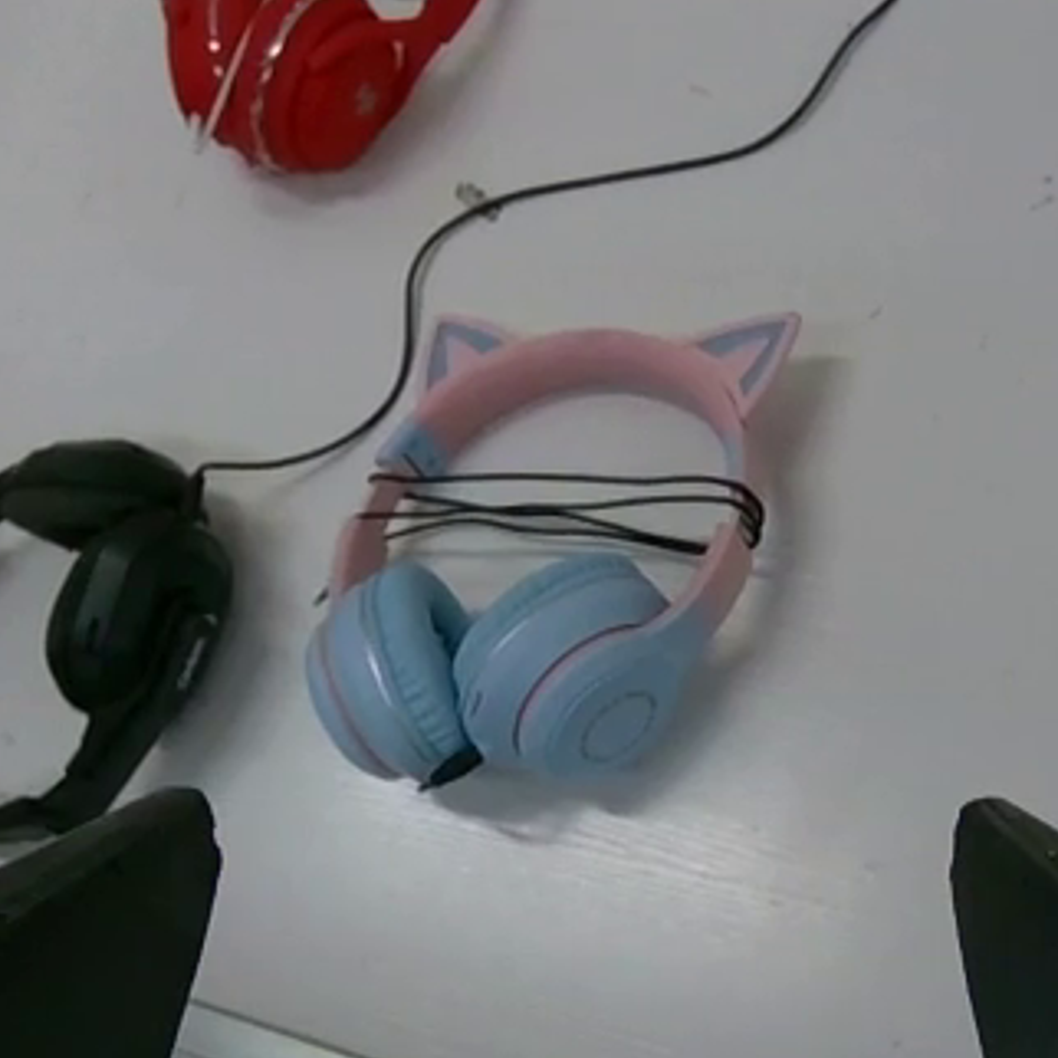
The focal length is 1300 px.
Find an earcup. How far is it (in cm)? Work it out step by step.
Location: (382, 648)
Opposite edges: (387, 570), (387, 777)
Apparent size = 777 - 570 = 207 px
Actual size ≈ 7.8 cm
Distance = focal length × actual size / apparent size = 1300 × 7.8 / 207 = 49.0 cm
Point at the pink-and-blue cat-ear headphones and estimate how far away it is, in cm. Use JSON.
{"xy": [556, 685], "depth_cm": 44.6}
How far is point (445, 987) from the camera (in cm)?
50.4
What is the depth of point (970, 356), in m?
0.52
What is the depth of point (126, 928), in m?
0.12
